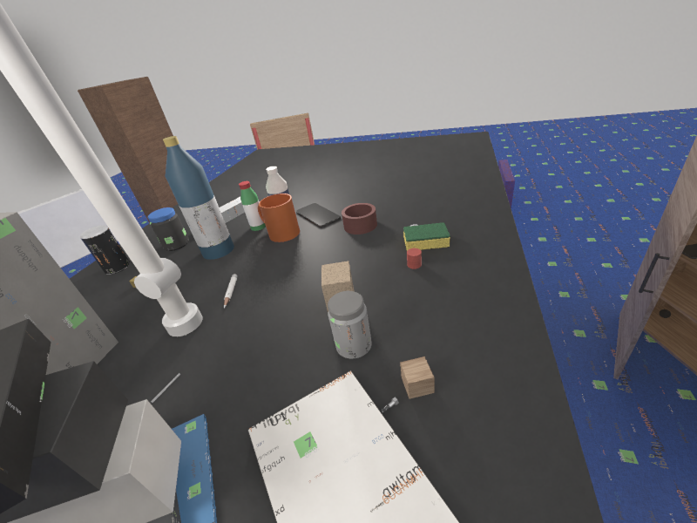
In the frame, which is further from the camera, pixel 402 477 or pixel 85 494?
pixel 402 477

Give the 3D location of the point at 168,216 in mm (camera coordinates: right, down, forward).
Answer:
(-504, -126, 932)

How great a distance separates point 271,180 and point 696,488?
1.57 metres

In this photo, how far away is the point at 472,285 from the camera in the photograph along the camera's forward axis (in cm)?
66.9

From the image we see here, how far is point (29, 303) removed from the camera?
531 millimetres

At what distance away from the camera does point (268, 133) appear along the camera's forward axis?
7.818 ft

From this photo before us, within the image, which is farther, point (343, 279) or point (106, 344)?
point (106, 344)

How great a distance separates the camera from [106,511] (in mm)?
343

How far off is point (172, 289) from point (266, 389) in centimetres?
27.0

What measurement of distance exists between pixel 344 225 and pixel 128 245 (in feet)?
1.68

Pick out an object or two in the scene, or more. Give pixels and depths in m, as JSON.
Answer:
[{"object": "mug", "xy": [279, 217], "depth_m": 0.887}, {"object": "phone", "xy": [318, 214], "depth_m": 1.019}, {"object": "block", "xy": [417, 377], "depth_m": 0.471}, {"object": "cylinder", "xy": [414, 258], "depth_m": 0.725}]

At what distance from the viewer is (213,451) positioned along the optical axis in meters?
0.47

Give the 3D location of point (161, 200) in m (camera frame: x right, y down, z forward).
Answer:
(-1.233, -0.400, 2.197)

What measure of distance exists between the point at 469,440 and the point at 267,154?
159.7 centimetres

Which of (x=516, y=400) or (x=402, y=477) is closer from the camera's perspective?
(x=402, y=477)

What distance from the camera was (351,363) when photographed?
55.5 cm

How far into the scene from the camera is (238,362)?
59.2 centimetres

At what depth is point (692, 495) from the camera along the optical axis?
39.11 inches
